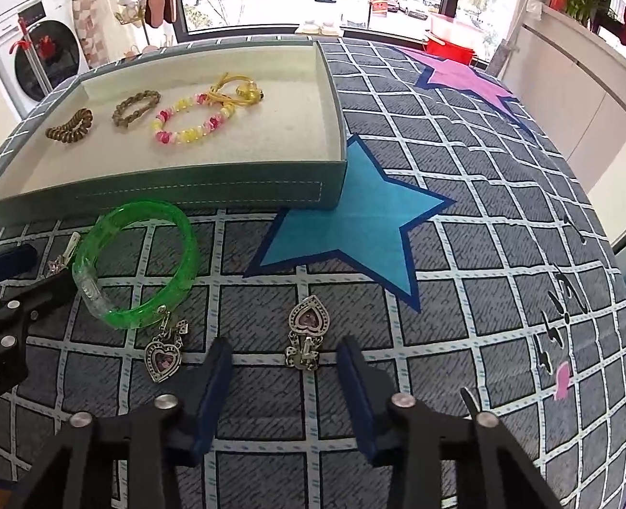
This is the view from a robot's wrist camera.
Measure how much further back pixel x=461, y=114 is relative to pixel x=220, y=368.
16.3 cm
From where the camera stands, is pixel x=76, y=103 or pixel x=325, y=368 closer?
Pixel x=325, y=368
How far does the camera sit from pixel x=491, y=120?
26.2 cm
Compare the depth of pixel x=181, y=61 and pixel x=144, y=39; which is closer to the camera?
Pixel x=181, y=61
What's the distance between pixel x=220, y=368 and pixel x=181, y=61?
31.1 cm
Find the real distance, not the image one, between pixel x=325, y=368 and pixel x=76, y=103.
38.3 cm
